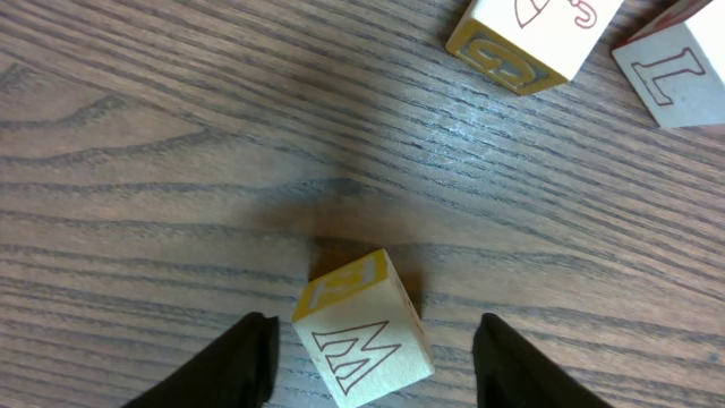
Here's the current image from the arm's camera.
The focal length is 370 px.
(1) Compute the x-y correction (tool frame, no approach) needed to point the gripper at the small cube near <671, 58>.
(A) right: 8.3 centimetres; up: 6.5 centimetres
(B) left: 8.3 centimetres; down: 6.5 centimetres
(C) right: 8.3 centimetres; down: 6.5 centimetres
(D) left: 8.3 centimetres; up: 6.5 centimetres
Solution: (A)
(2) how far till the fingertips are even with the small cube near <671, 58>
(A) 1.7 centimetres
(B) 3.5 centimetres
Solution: (B)
